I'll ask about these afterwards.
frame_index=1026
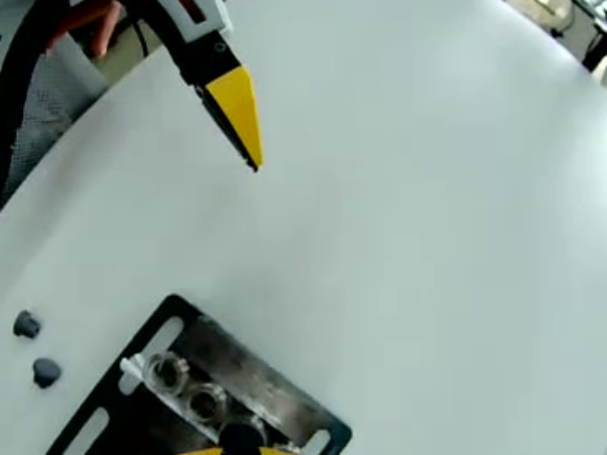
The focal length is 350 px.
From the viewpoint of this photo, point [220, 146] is 24.5cm away.
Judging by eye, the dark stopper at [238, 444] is 11.1cm from the camera.
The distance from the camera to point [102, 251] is 20.3cm.
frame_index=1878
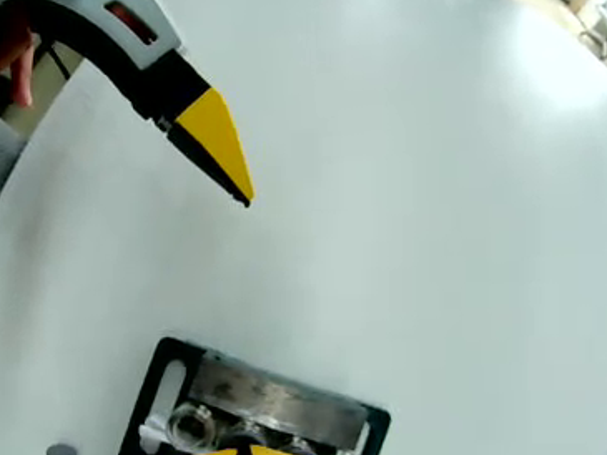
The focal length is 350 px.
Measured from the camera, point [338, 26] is 30.5cm away.
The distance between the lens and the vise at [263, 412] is 13.4cm.
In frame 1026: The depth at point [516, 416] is 20.2cm.
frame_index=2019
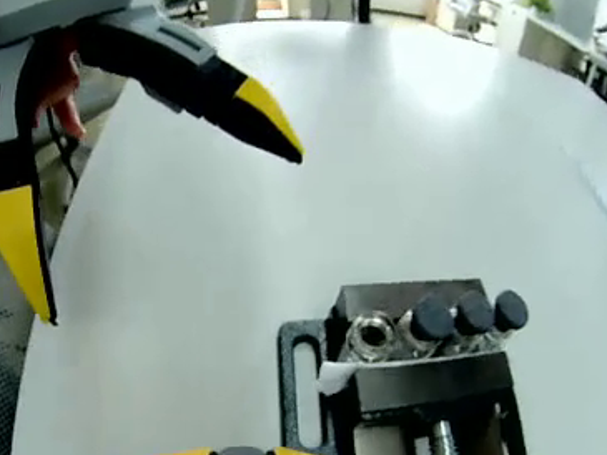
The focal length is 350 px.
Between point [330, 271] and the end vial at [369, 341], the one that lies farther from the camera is point [330, 271].
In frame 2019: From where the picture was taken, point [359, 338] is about 14.2cm away.
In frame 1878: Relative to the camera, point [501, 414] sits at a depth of 19.2cm.
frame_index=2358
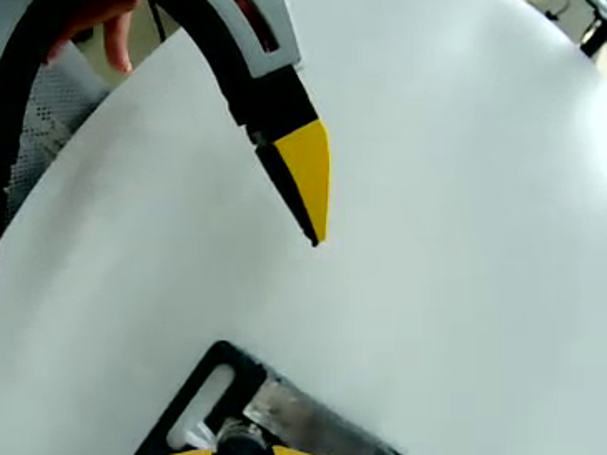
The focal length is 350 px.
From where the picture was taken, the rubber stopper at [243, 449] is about 10.6cm away.
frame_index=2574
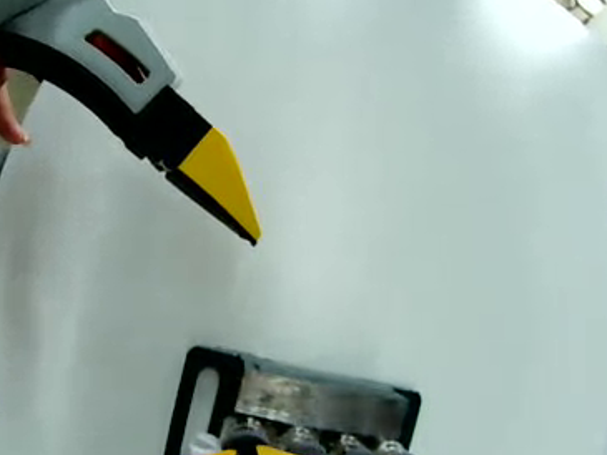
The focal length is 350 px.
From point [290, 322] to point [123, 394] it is 10.3cm.
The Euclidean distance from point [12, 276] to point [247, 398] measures 16.7cm.
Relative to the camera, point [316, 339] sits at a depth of 19.0cm.
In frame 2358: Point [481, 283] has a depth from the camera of 22.4cm.
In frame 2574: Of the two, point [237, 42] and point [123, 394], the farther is point [237, 42].
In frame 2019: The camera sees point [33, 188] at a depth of 9.7cm.
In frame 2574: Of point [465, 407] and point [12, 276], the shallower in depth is point [12, 276].
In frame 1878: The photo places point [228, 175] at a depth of 14.0cm.
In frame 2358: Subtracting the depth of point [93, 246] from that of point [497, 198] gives 6.7cm.
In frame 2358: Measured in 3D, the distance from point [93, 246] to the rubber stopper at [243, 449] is 14.9cm.
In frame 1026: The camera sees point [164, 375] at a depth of 14.0cm.
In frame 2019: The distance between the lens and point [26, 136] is 10.4cm.
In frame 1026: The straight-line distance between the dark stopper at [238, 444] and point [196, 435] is 3.6cm.
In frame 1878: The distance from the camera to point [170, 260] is 19.5cm.
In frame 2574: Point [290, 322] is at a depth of 19.0cm.
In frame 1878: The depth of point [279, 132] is 24.2cm.
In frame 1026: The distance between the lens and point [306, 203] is 23.6cm.
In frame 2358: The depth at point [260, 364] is 17.5cm.
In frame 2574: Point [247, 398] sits 13.4cm from the camera.
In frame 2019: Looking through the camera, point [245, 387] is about 16.8cm away.
